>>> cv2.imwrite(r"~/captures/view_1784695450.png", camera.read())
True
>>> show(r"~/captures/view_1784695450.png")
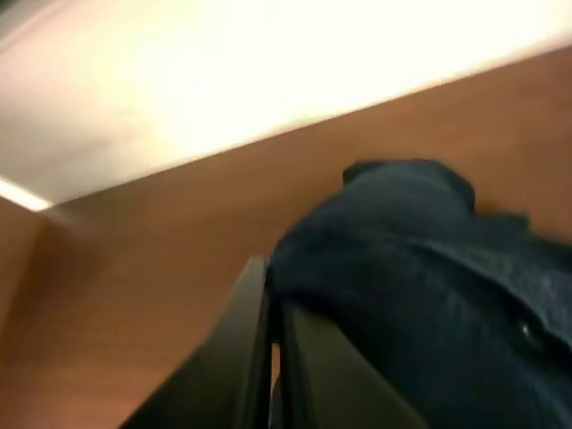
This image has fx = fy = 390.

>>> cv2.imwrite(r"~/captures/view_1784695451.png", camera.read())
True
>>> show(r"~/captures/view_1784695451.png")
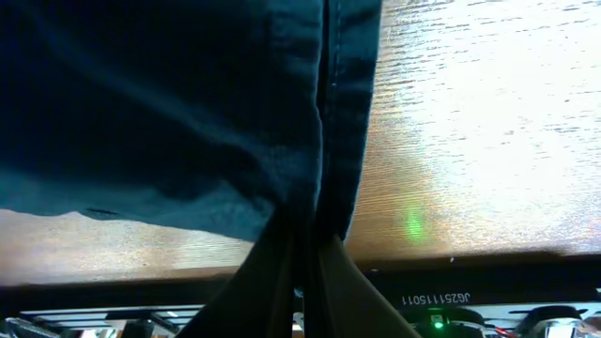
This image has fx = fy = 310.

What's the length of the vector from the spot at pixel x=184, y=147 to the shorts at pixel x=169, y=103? 2.4 centimeters
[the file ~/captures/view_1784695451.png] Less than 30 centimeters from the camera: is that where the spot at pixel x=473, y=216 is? yes
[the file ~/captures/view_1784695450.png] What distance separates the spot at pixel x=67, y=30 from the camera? 56.7 centimeters
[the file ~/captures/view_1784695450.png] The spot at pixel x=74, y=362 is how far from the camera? 73.7 centimeters
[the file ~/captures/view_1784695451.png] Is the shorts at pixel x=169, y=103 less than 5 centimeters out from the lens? no
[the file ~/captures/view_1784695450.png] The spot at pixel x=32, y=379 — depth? 77.6 centimeters
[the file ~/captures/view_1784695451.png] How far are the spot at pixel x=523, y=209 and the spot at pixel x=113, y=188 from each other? 22.1 centimeters
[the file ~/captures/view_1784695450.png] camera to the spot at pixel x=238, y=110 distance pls 69.4 centimeters
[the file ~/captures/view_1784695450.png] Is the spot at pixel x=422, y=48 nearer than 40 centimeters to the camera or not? no
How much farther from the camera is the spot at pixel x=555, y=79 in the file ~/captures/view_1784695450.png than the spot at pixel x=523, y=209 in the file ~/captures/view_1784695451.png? 36.4 centimeters
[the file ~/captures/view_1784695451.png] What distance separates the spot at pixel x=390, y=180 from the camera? 15.4 centimeters
